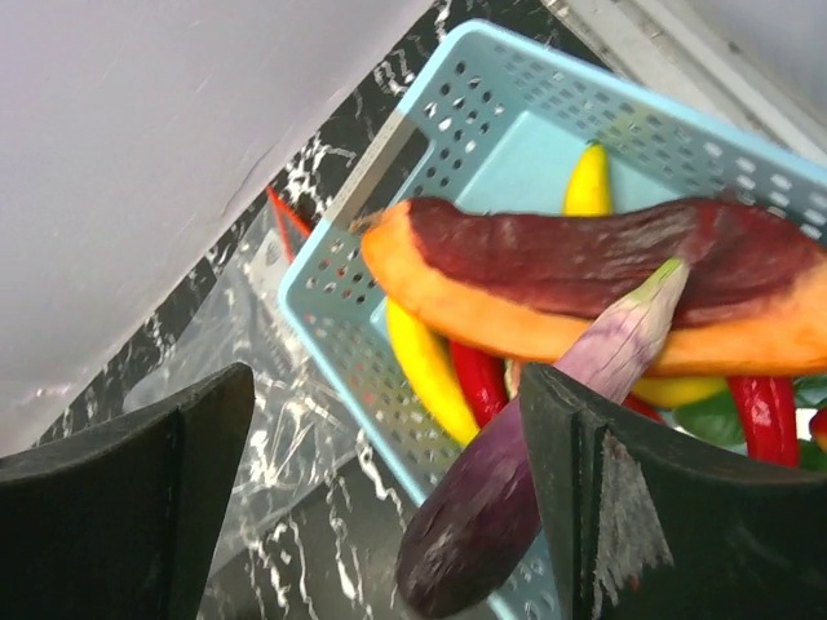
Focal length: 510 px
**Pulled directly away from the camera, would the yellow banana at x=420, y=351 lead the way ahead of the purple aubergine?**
Yes

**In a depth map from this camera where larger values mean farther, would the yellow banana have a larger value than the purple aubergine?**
Yes

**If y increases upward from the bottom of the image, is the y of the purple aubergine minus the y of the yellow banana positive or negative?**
Negative

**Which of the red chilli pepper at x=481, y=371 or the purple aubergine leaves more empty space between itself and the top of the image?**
The purple aubergine

